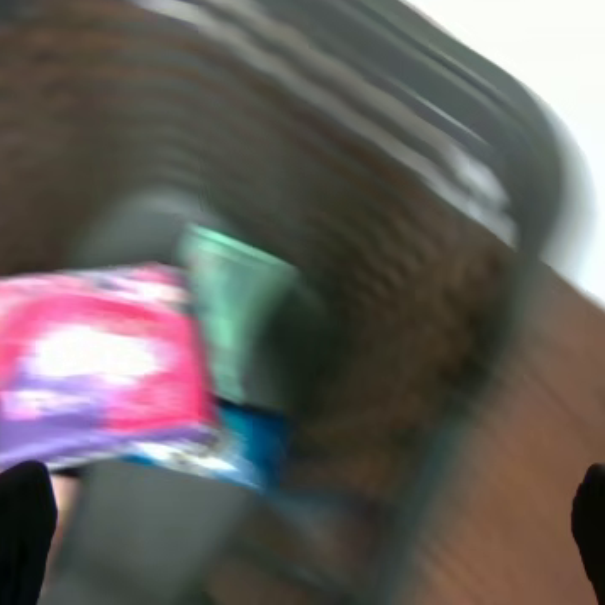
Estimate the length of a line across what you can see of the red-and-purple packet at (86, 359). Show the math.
Actual size ~ 12.2 cm
Edges: (79, 272), (96, 458)
Size in the image = sqrt((96 - 79)**2 + (458 - 272)**2) = 187 px
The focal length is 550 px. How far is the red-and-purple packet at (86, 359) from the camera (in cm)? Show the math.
Depth = focal length * actual size / size in the image = 550 * 12.2 / 187 = 35.9 cm
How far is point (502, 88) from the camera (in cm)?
29.3
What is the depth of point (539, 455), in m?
0.52
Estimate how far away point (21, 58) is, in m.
0.28
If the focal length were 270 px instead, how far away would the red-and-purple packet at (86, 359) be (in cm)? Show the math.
Depth = focal length * actual size / size in the image = 270 * 12.2 / 187 = 17.6 cm
